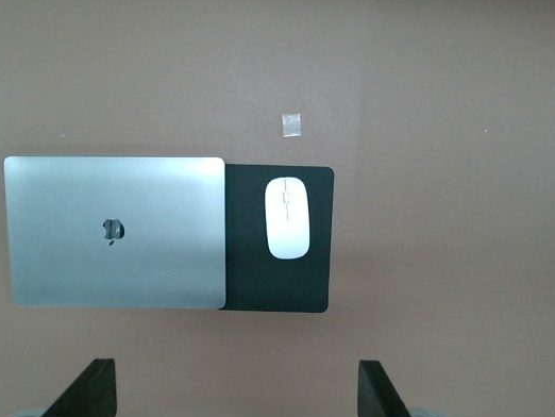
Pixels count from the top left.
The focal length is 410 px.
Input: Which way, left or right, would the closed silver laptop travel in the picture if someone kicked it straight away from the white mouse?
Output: Left
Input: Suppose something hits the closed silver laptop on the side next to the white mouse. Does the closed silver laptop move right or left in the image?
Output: Left
